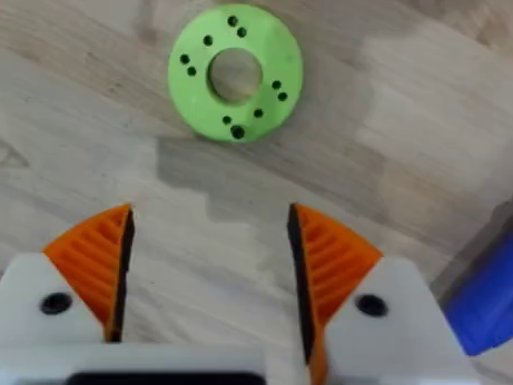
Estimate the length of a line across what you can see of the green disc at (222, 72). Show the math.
Real size ≈ 8.7 cm
Edges: (168, 72), (302, 72)
Size in pixels = 302 - 168 = 134 px
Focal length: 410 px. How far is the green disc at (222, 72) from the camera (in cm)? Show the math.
Depth = focal length × real size / size in pixels = 410 × 8.7 / 134 = 26.6 cm
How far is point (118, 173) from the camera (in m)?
0.321
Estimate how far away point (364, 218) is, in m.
0.316
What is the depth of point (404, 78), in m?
0.275
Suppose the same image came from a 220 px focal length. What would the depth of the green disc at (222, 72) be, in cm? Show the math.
Depth = focal length × real size / size in pixels = 220 × 8.7 / 134 = 14.3 cm
